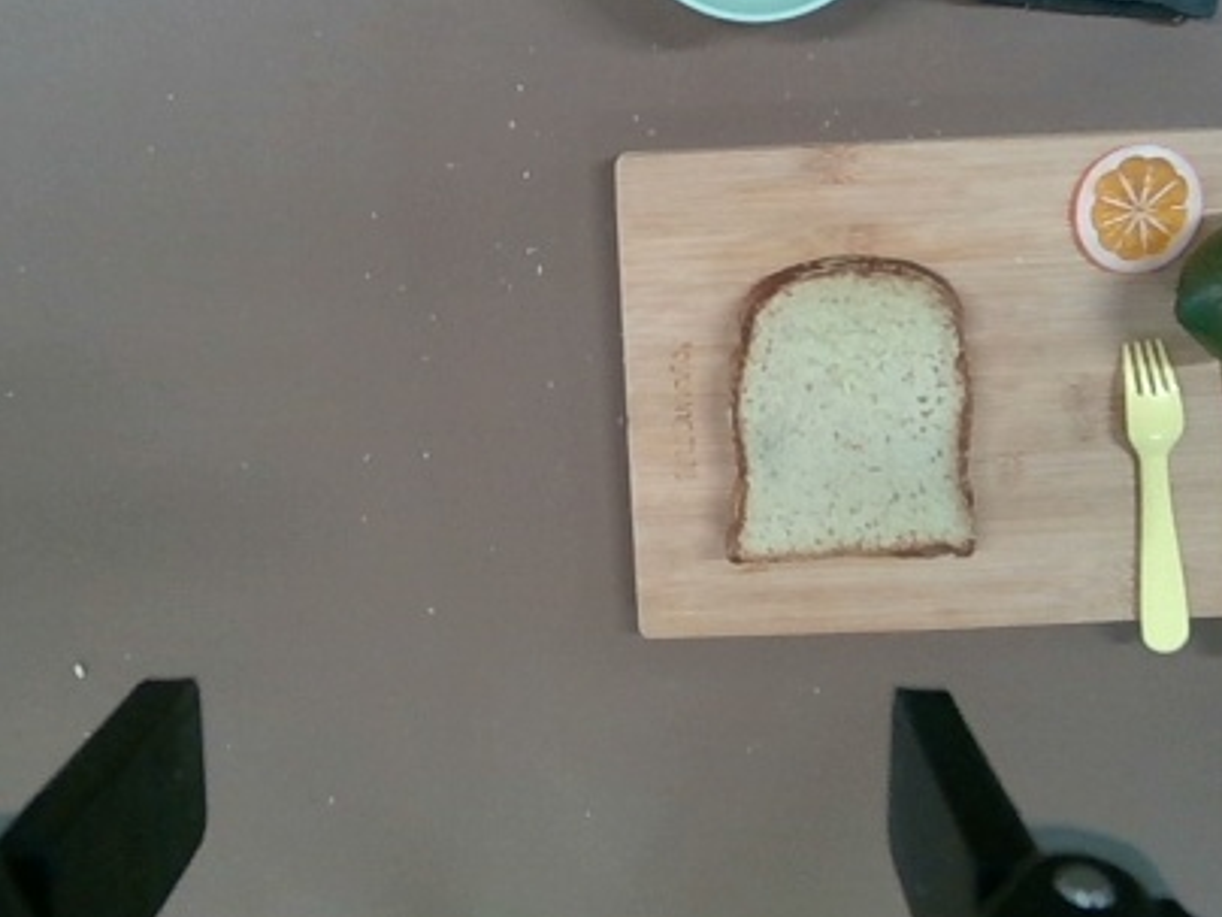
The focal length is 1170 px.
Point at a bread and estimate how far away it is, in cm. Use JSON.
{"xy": [851, 373], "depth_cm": 53.5}
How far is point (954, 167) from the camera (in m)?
0.52
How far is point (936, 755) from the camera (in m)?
0.13
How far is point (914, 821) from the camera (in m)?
0.13
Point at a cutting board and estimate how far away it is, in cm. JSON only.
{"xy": [960, 207], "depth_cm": 52.7}
